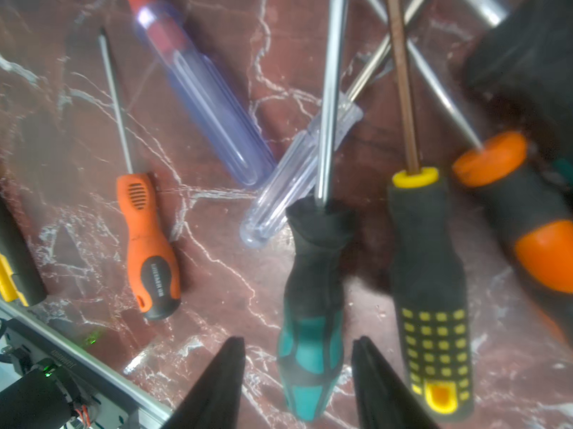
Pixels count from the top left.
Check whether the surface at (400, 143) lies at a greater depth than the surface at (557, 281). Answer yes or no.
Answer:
yes
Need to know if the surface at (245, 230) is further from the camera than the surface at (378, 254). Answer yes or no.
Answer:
yes
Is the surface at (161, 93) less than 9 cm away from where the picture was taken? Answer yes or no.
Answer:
no
